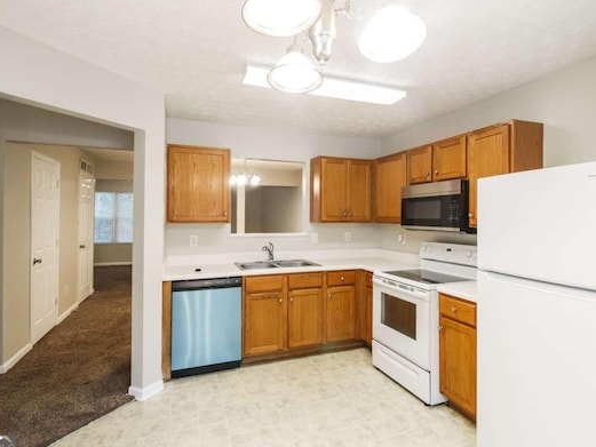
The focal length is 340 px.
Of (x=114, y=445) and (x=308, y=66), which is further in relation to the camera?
(x=114, y=445)

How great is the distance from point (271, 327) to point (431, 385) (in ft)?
4.91

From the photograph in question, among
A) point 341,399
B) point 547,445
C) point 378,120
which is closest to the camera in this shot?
point 547,445

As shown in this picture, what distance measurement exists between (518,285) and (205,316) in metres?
2.44

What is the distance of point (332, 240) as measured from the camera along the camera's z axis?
424 cm

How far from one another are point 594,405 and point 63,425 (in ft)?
9.91

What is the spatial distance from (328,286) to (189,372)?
151 cm

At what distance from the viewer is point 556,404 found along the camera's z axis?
157 centimetres

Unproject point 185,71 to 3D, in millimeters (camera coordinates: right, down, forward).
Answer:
(-793, -1084, 2408)

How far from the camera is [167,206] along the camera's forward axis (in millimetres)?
3265

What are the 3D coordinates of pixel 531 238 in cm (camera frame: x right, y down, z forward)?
(119, 7, 168)

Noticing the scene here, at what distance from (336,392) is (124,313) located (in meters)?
3.52

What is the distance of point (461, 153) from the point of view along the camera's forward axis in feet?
8.82

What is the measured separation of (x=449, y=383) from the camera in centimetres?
247

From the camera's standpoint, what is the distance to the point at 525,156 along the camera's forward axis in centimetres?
233

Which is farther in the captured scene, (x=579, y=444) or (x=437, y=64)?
(x=437, y=64)

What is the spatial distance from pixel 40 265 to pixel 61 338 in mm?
851

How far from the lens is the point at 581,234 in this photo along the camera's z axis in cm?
146

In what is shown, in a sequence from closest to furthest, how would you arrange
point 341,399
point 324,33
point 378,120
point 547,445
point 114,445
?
1. point 324,33
2. point 547,445
3. point 114,445
4. point 341,399
5. point 378,120

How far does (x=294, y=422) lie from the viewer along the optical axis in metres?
2.40

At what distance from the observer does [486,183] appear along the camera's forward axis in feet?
6.50

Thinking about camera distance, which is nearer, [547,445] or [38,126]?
[547,445]

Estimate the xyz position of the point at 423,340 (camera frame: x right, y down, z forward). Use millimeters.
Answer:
(975, 898, 2603)
